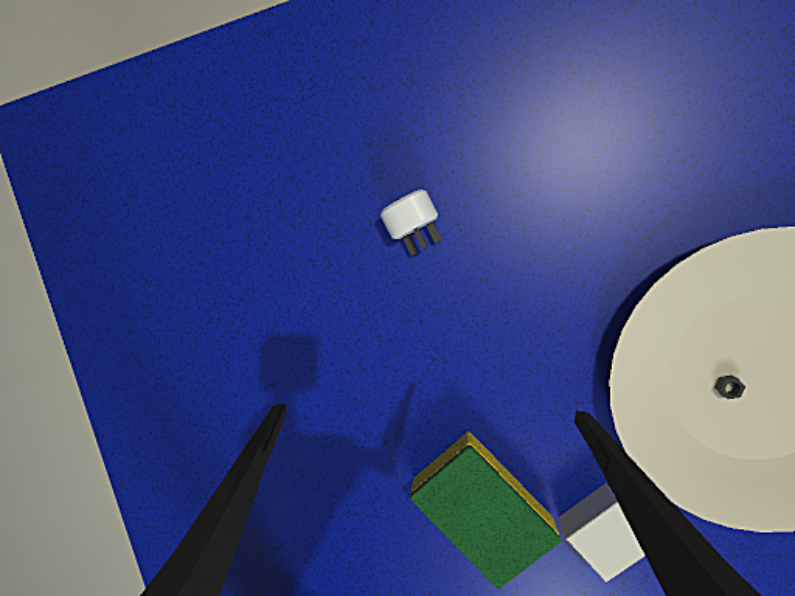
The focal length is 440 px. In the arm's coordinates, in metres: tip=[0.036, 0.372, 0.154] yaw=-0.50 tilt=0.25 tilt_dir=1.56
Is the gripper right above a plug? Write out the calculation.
Plug: at (410, 219)
Spot straight below the gripper: (443, 308)
Offset right in the picture ≈ -0.027 m
Offset up in the picture ≈ 0.073 m
Picture right, in the arm's axes = (cos(yaw), sin(yaw)) = (cos(-0.50), sin(-0.50)) = (0.878, -0.479)
Picture up, in the arm's axes = (-sin(yaw), cos(yaw)) = (0.479, 0.878)
Move = offset right × picture right + offset up × picture up = -0.027 × (0.878, -0.479) + 0.073 × (0.479, 0.878) = (0.011, 0.077) m
Goal = tip + move = (0.036, 0.372) + (0.011, 0.077) = (0.047, 0.449) m
Distance to move = √(0.011² + 0.077²) = 0.078 m
Lined up (within 0.02 m)? 0.078 ≥ 0.02, so no
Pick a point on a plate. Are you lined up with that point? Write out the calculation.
Plate: at (680, 371)
Spot straight below the gripper: (443, 308)
Offset right in the picture ≈ 0.194 m
Offset up in the picture ≈ -0.044 m
Picture right, in the arm's axes = (cos(yaw), sin(yaw)) = (cos(-0.50), sin(-0.50)) = (0.878, -0.479)
Picture up, in the arm's axes = (-sin(yaw), cos(yaw)) = (0.479, 0.878)
Move = offset right × picture right + offset up × picture up = 0.194 × (0.878, -0.479) + (-0.044) × (0.479, 0.878) = (0.149, -0.132) m
Goal = tip + move = (0.036, 0.372) + (0.149, -0.132) = (0.185, 0.240) m
Distance to move = √(0.149² + (-0.132)²) = 0.199 m
Lined up (within 0.02 m)? 0.199 ≥ 0.02, so no
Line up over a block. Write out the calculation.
Block: at (601, 533)
Spot straight below the gripper: (443, 308)
Offset right in the picture ≈ 0.134 m
Offset up in the picture ≈ -0.175 m
Picture right, in the arm's axes = (cos(yaw), sin(yaw)) = (cos(-0.50), sin(-0.50)) = (0.878, -0.479)
Picture up, in the arm's axes = (-sin(yaw), cos(yaw)) = (0.479, 0.878)
Move = offset right × picture right + offset up × picture up = 0.134 × (0.878, -0.479) + (-0.175) × (0.479, 0.878) = (0.034, -0.218) m
Goal = tip + move = (0.036, 0.372) + (0.034, -0.218) = (0.070, 0.154) m
Distance to move = √(0.034² + (-0.218)²) = 0.221 m
Lined up already (within 0.02 m)? 0.221 ≥ 0.02, so no
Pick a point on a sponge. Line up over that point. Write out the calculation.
Sponge: at (485, 511)
Spot straight below the gripper: (443, 308)
Offset right in the picture ≈ 0.040 m
Offset up in the picture ≈ -0.164 m
Picture right, in the arm's axes = (cos(yaw), sin(yaw)) = (cos(-0.50), sin(-0.50)) = (0.878, -0.479)
Picture up, in the arm's axes = (-sin(yaw), cos(yaw)) = (0.479, 0.878)
Move = offset right × picture right + offset up × picture up = 0.040 × (0.878, -0.479) + (-0.164) × (0.479, 0.878) = (-0.043, -0.163) m
Goal = tip + move = (0.036, 0.372) + (-0.043, -0.163) = (-0.007, 0.209) m
Distance to move = √((-0.043)² + (-0.163)²) = 0.169 m
Lined up already (within 0.02 m)? 0.169 ≥ 0.02, so no
